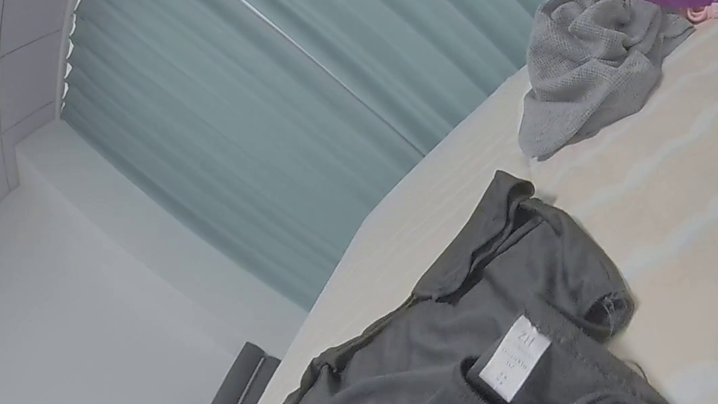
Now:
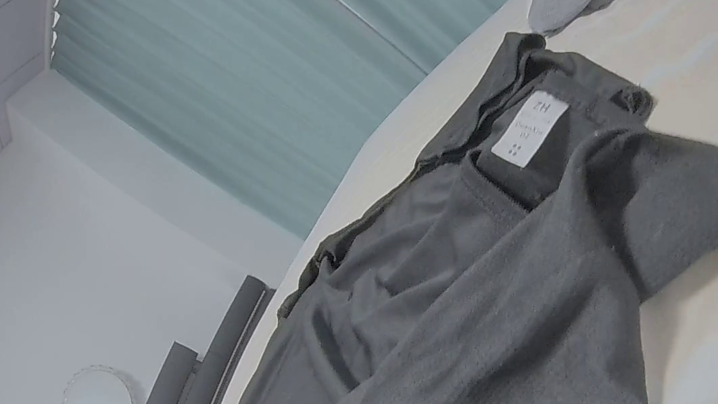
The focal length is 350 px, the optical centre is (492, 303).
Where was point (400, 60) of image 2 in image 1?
[397, 140]
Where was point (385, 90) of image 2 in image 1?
[384, 167]
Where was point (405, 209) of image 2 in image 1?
[403, 341]
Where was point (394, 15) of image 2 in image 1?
[392, 96]
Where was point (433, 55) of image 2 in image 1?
[428, 135]
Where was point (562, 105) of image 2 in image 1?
[544, 341]
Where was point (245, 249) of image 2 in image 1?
[246, 317]
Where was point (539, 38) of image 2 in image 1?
[528, 185]
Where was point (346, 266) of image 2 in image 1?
[348, 393]
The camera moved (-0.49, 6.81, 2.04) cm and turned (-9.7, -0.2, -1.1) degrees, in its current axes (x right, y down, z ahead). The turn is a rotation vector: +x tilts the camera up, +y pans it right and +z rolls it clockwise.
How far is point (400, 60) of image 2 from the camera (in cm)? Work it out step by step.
Same point in image 1: (397, 140)
Lens distortion: too large to triangulate
Depth by eye: about 142.1 cm
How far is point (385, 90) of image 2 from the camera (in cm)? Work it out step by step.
Same point in image 1: (384, 167)
Lens distortion: too large to triangulate
Depth by eye: about 154.7 cm
